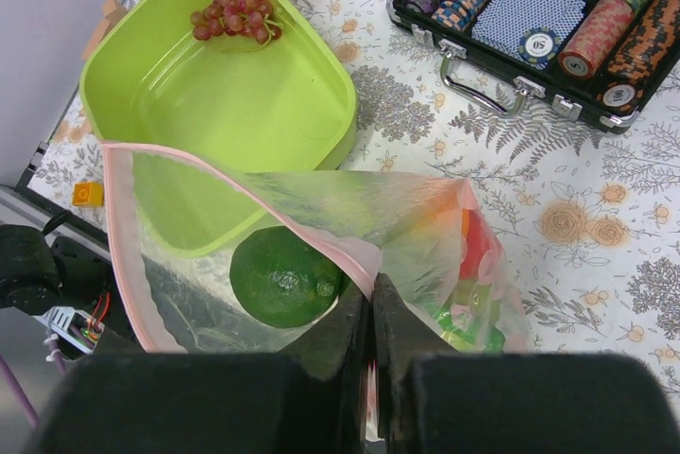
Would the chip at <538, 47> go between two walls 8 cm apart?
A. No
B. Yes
B

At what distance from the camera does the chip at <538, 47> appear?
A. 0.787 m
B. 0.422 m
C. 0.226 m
B

